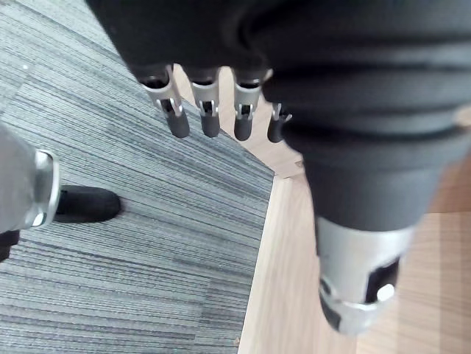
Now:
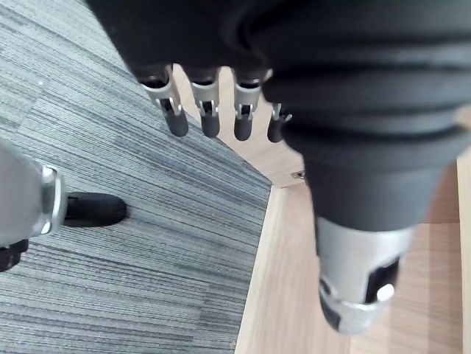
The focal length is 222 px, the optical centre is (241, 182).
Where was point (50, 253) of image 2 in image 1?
[39, 249]
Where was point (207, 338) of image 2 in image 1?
[209, 336]
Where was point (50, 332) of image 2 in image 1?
[42, 333]
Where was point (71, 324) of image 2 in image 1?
[64, 324]
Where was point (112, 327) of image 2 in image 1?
[109, 327]
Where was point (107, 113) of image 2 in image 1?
[98, 99]
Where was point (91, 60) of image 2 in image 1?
[80, 43]
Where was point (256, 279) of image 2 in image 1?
[259, 273]
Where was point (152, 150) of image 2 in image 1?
[147, 139]
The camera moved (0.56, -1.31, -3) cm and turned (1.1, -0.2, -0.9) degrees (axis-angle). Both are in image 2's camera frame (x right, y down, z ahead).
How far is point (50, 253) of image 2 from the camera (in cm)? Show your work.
In image 1: (39, 249)
Lens distortion: small
With the camera's turn undone = (39, 249) rotated by (-1.1, 0.2, 0.9) degrees = (38, 250)
Parallax in x = 38 - 50 = -12 px
Pixels from centre = 38 - 241 = -203 px
Depth = (focal length × move right - pixels from centre × move ahead) / parallax = (222 × 0.56 - (-203) × (-3)) / (-12) = (124.32 - 609) / (-12) = -484.68 / (-12) = 40.4 cm
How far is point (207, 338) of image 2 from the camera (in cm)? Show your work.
In image 1: (209, 336)
Lens distortion: small
With the camera's turn undone = (209, 336) rotated by (-1.1, 0.2, 0.9) degrees = (207, 342)
Parallax in y = 342 - 338 = 4 px, too small to triangulate
Estimated depth ≈ 53.0 cm
